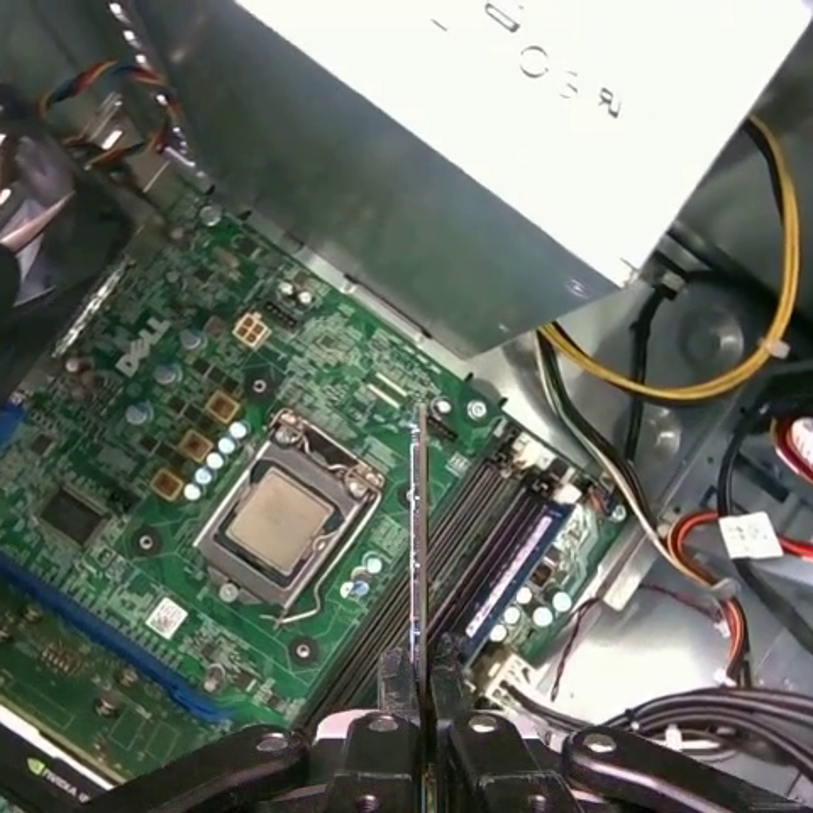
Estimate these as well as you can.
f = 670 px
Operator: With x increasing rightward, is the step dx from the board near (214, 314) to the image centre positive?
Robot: yes
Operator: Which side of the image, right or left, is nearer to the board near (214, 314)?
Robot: left
